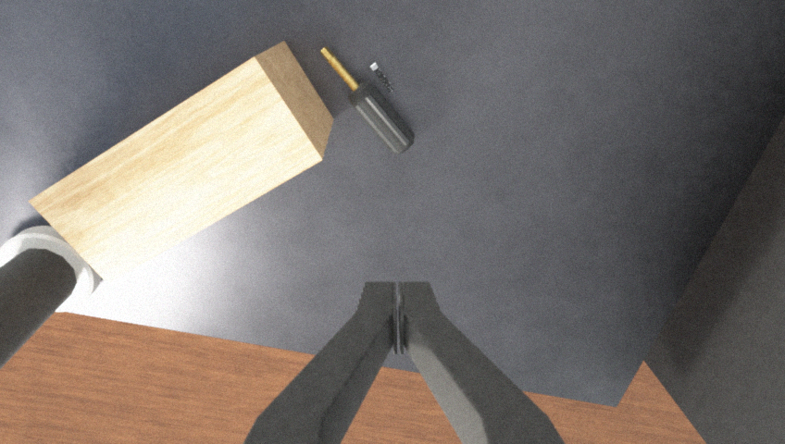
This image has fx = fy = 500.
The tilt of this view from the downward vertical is 25°.
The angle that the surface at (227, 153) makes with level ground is 0°.
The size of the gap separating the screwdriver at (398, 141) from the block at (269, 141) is 2 cm.
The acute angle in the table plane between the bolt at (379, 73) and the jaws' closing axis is 54°.
